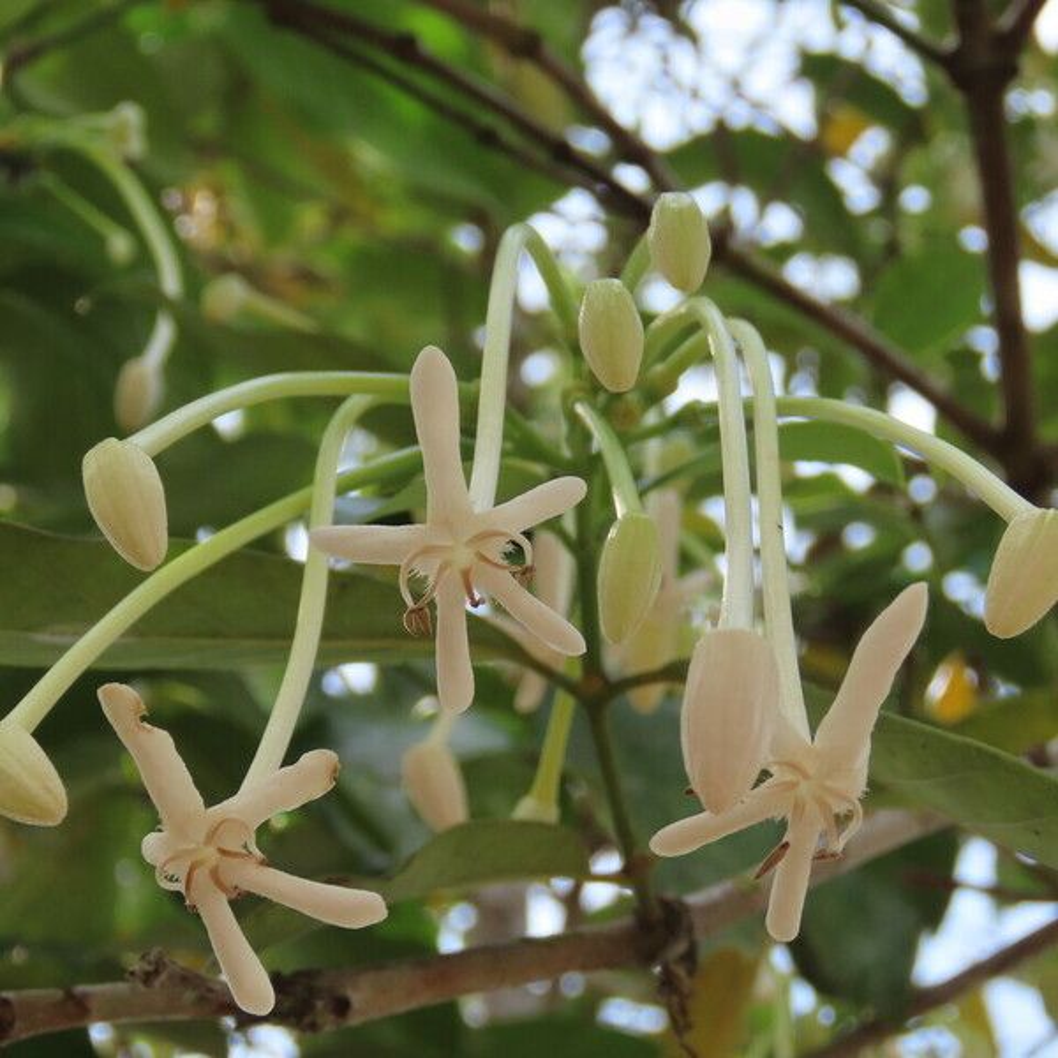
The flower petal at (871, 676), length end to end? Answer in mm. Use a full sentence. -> Taking its longest dimension, the flower petal at (871, 676) measures about 14 millimetres.
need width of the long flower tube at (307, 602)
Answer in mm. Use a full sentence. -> The real width of the long flower tube at (307, 602) is roughly 2 millimetres.
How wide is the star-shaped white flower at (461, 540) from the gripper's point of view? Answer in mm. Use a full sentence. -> Side to side, the width of the star-shaped white flower at (461, 540) is about 20 millimetres.
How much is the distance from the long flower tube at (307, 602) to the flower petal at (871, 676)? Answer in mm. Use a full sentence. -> The estimated distance from the flower petal at (871, 676) to the long flower tube at (307, 602) is 49 millimetres.
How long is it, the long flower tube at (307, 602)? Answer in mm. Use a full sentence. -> The estimate for the length of the long flower tube at (307, 602) is 32 millimetres.
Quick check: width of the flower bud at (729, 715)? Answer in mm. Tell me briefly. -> Width-wise, the flower bud at (729, 715) comes in at 7 millimetres.
